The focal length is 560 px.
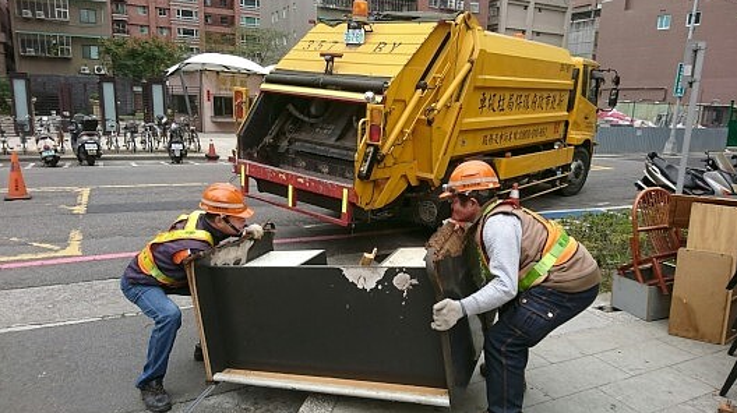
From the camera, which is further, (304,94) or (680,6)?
(680,6)

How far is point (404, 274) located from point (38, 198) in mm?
8592

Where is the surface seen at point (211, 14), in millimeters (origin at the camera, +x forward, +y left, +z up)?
(70430, 19664, 24030)

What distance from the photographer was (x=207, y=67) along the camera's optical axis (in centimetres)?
1768

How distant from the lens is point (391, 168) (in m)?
6.08

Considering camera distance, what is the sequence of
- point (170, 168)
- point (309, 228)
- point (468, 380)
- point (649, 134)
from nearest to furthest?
point (468, 380), point (309, 228), point (170, 168), point (649, 134)

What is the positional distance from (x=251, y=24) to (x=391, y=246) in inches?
2765

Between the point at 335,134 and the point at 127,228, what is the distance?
3106 millimetres

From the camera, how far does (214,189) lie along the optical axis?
11.0 feet

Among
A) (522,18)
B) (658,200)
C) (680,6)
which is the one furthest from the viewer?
(522,18)

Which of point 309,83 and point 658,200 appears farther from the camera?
point 309,83

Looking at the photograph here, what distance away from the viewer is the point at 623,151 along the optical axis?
2256 cm

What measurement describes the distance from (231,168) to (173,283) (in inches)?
437

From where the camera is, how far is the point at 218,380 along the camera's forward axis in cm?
323

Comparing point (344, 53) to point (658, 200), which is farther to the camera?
point (344, 53)

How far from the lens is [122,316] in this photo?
4.63 metres

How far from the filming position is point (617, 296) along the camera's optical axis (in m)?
4.70

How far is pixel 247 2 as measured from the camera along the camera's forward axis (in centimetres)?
7067

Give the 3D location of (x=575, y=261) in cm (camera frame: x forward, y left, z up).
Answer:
(280, -105, -28)

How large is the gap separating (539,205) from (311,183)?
5374 mm

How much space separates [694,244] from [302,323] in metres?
2.96

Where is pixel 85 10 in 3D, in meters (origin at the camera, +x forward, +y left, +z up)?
(50.14, 25.16, 17.45)

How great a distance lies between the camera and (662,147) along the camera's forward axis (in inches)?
947
